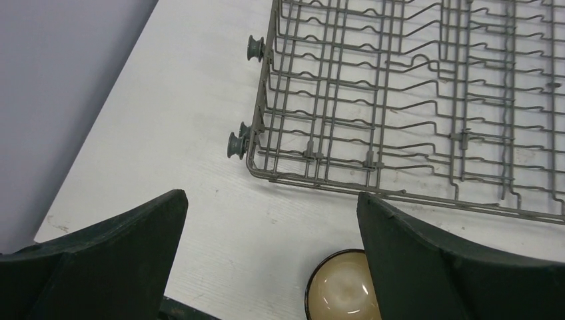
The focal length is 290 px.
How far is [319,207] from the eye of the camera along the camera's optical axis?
390 mm

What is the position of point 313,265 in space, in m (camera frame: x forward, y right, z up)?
(0.377, 0.043, -0.132)

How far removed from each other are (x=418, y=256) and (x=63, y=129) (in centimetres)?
45.3

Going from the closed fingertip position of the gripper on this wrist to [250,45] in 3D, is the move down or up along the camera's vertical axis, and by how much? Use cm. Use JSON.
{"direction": "up", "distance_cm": 15.5}

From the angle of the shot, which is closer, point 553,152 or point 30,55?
point 30,55

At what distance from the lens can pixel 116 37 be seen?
41.1 cm

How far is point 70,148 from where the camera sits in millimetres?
398

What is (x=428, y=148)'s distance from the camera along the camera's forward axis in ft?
1.33

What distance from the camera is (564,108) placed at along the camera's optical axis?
1.373ft

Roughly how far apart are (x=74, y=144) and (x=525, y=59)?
67.4 cm

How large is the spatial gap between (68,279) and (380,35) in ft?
1.53

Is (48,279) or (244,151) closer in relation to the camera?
(48,279)

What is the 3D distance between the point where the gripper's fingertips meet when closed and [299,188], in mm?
247

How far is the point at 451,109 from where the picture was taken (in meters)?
0.42

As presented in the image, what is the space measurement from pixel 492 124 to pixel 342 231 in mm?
269

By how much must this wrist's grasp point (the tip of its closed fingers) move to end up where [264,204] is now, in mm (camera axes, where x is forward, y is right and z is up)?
(240, -17, -38)

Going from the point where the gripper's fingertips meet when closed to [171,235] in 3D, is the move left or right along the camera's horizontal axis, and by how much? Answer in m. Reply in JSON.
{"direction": "left", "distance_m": 0.044}

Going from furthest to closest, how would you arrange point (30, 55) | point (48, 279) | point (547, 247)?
1. point (547, 247)
2. point (30, 55)
3. point (48, 279)

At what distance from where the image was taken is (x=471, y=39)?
1.430 feet

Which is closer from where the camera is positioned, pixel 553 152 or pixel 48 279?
pixel 48 279

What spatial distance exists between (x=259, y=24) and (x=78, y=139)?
31.2 centimetres

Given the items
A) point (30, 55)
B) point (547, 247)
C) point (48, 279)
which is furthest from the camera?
point (547, 247)

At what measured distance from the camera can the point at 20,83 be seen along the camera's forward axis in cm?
30.8

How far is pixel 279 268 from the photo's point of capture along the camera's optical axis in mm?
375

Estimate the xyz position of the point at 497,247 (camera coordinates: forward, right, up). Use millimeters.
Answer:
(383, 291, -112)

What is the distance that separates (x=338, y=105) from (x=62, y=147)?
1.268ft

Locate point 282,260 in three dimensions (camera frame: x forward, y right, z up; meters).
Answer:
(0.377, 0.002, -0.126)
